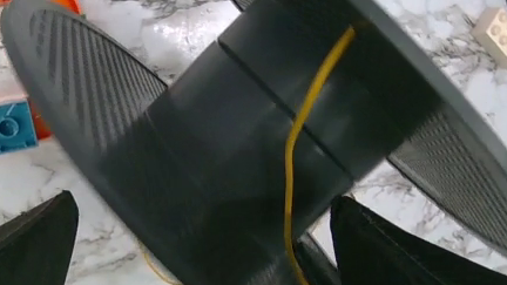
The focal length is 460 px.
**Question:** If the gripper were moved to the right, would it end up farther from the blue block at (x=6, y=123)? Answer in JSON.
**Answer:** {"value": true}

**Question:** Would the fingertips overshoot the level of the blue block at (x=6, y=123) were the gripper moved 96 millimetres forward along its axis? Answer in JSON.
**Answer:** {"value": false}

